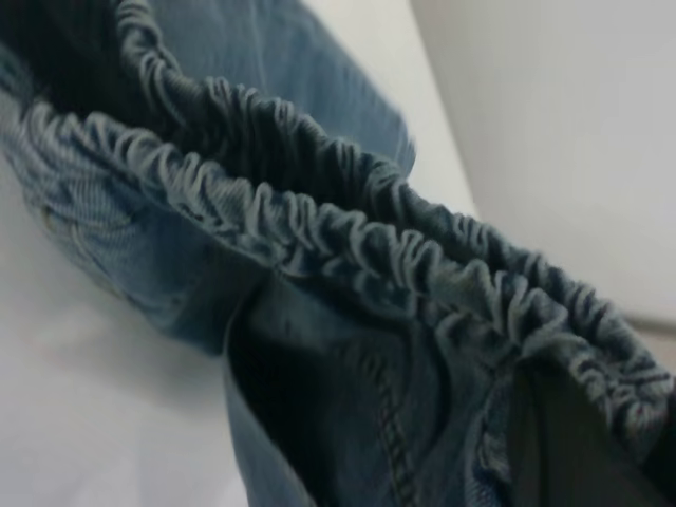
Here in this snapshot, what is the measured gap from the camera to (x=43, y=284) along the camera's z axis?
283 mm

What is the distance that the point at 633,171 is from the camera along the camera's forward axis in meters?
0.757

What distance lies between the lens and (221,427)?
0.398 m

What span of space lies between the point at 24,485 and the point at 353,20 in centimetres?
37.9

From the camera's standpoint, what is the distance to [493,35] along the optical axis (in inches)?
26.47

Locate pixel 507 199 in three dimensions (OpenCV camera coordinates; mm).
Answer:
(234, -90, 936)

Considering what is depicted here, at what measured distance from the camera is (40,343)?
0.944 feet

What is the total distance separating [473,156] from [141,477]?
65.1cm

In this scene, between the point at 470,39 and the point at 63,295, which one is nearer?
the point at 63,295

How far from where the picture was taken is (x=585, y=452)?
3.68 inches

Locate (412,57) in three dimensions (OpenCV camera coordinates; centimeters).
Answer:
(6.2, -18.8, 59.9)

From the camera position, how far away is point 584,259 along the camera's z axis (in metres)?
0.979

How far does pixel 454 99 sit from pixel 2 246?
613 millimetres

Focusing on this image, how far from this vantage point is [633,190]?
78.8 centimetres

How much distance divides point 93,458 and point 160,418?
0.134ft

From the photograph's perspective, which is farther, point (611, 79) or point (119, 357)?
point (611, 79)

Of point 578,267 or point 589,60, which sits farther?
point 578,267

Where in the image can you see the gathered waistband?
(349, 244)
